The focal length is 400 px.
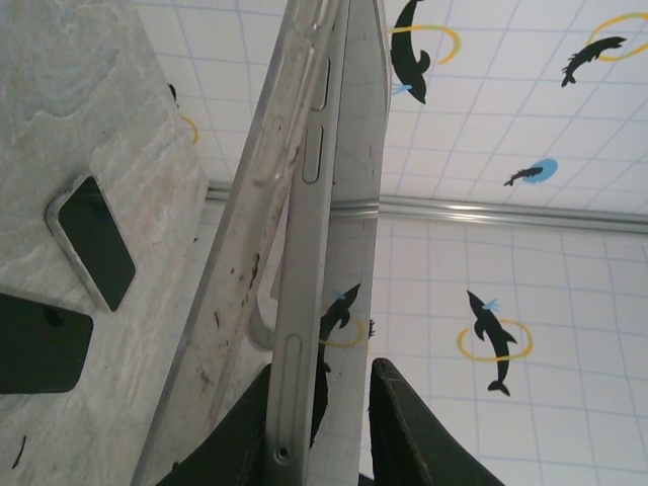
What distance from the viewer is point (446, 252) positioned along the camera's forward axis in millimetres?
785

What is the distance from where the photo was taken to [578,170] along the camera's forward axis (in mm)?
689

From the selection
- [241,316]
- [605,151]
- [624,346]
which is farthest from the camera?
[624,346]

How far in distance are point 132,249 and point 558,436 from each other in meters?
0.72

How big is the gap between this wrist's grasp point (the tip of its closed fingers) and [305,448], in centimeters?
2.2

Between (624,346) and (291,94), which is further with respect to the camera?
(624,346)

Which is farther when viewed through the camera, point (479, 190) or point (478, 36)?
point (479, 190)

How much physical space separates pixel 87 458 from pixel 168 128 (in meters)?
0.43

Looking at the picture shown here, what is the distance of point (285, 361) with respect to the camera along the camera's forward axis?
0.08m

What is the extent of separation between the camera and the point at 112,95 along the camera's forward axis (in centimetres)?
43.2

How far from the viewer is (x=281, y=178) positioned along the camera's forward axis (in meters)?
0.09

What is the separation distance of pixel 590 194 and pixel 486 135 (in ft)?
0.92

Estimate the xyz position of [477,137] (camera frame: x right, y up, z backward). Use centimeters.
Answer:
(24.9, 17.4, -63.8)

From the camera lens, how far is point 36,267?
34.2cm

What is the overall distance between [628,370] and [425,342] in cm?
35.6

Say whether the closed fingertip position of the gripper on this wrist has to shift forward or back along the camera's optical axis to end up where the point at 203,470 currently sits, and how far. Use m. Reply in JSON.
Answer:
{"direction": "back", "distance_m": 0.042}

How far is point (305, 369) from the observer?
79mm

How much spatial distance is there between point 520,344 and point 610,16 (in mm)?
511

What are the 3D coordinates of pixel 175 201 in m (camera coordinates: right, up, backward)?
(-0.232, 0.068, -0.623)

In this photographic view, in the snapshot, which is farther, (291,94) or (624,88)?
(624,88)

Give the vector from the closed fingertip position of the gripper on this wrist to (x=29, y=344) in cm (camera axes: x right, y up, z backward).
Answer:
(-24.7, -5.1, -23.4)

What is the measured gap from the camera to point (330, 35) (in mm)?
101

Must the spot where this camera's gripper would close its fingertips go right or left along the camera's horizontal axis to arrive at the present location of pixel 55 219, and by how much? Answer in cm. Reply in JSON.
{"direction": "left", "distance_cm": 23.7}

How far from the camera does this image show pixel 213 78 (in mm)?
578

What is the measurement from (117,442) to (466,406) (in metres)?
0.53

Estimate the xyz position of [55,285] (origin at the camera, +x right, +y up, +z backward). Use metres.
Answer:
(-0.250, -0.037, -0.367)

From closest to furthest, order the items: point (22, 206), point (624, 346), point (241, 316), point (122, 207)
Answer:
point (241, 316) < point (22, 206) < point (122, 207) < point (624, 346)
